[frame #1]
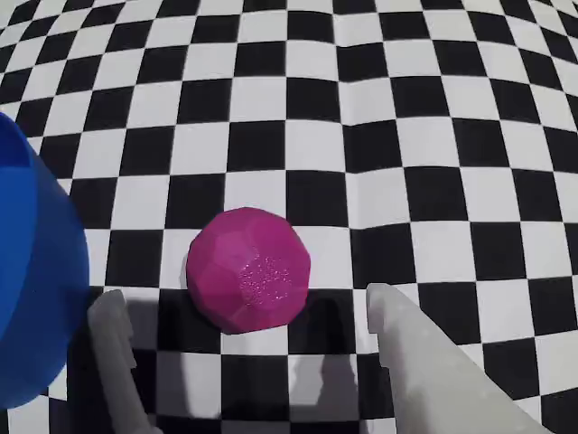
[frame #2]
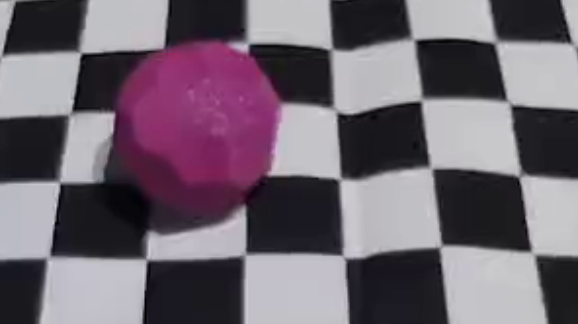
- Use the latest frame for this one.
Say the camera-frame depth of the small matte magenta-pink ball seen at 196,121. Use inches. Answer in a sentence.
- The z-distance from the camera to the small matte magenta-pink ball seen at 196,121 is 7.7 inches.
